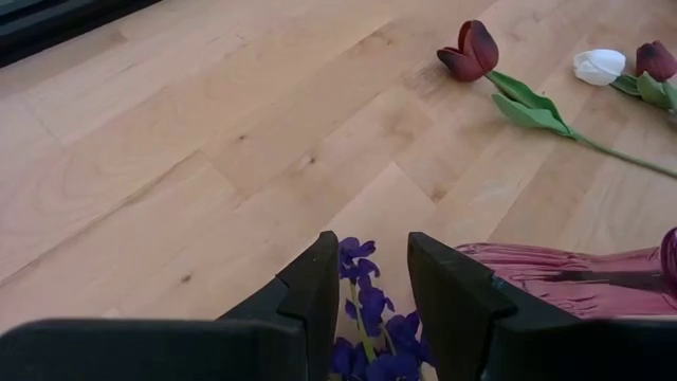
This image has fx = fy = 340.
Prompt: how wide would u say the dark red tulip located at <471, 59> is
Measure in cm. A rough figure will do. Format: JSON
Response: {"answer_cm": 4}

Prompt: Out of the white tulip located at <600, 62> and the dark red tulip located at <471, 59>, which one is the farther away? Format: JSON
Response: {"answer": "white tulip"}

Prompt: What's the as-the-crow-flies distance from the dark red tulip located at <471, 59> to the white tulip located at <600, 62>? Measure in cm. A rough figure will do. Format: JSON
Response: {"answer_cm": 15}

